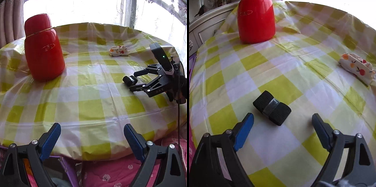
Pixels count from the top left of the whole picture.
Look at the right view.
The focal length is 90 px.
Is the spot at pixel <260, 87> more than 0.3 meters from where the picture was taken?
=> No
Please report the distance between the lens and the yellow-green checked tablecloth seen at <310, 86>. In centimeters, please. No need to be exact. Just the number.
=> 15
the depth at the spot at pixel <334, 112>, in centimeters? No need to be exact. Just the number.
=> 12
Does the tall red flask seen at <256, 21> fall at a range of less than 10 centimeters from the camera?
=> No
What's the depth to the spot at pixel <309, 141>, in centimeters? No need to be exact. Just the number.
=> 10
